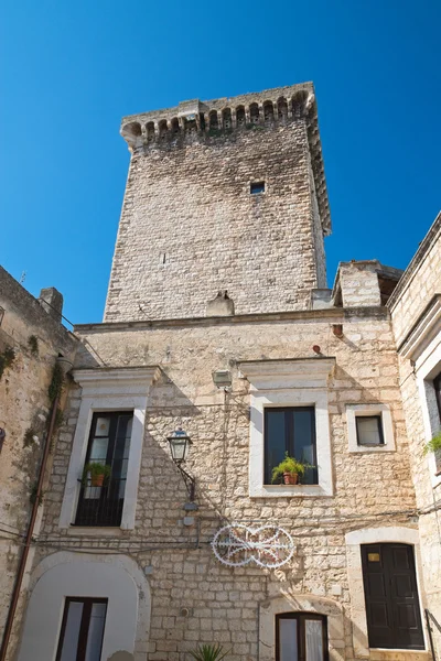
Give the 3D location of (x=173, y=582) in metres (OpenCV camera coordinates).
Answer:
(-0.66, 3.56, 7.52)

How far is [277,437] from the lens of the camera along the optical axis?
8.41 metres

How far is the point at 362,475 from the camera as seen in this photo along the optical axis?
775 centimetres

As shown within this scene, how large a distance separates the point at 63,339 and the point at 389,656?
22.8ft

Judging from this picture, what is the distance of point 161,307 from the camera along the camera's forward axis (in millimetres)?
15148

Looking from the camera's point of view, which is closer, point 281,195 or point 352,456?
point 352,456

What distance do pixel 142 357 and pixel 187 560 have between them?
3510 mm

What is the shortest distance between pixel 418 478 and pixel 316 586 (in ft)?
6.60

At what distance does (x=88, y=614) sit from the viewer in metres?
7.58

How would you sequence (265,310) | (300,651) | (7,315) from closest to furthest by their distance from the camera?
(300,651) → (7,315) → (265,310)

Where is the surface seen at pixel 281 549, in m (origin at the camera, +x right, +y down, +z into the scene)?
(0.86, 3.06, 7.46)

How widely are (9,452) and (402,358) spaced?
6.16 m

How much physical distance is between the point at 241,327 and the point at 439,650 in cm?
542

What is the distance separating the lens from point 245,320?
945cm

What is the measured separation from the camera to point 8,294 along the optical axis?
8312mm

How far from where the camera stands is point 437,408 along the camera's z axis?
23.4ft

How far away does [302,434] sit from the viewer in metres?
8.37

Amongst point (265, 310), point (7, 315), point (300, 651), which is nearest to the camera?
point (300, 651)

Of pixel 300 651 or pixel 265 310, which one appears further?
pixel 265 310

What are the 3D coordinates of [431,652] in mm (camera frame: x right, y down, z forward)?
(2576, 3934, 6504)

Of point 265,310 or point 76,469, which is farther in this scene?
point 265,310

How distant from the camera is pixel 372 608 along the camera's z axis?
6.97 m

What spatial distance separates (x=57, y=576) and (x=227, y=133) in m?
14.5
